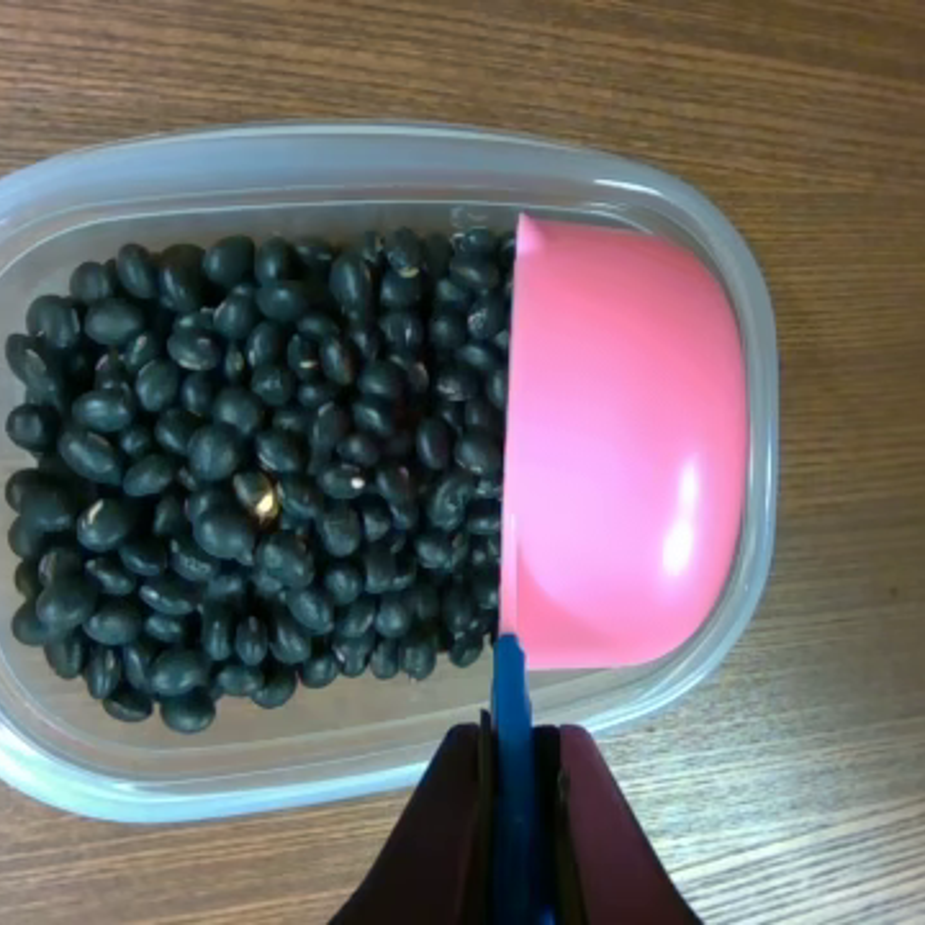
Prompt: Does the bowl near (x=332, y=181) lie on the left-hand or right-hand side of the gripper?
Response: Left.

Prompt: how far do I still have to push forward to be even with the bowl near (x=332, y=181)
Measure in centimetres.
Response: About 7.4 centimetres.

